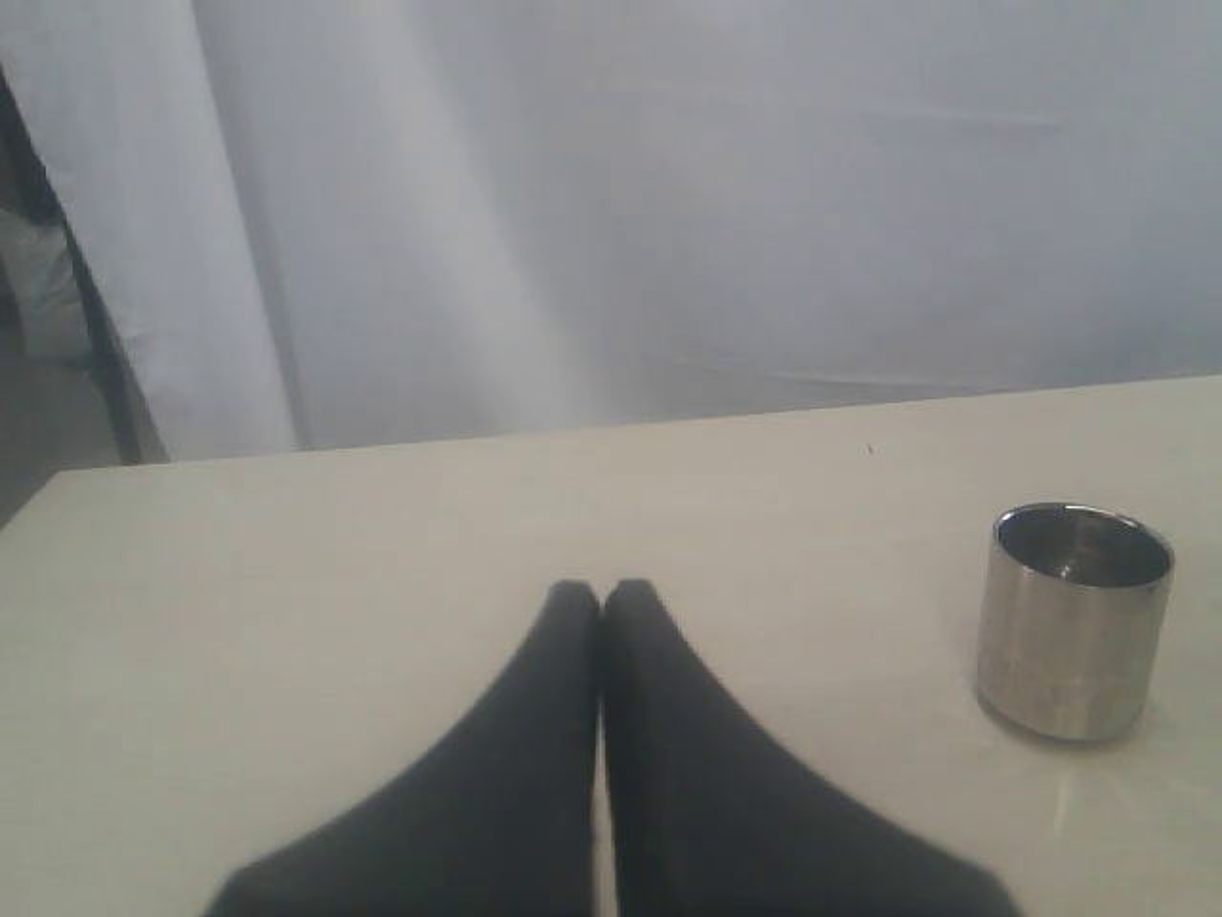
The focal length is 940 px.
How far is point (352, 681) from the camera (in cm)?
46.2
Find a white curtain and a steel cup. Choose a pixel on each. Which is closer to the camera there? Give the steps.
White curtain: at (667, 190), depth ≈ 82.8 cm
Steel cup: at (1075, 621), depth ≈ 36.3 cm
Depths: 36.3 < 82.8
Closer: steel cup
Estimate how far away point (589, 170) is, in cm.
81.5
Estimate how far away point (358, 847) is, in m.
0.059
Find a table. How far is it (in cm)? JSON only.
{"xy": [382, 554], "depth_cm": 57.3}
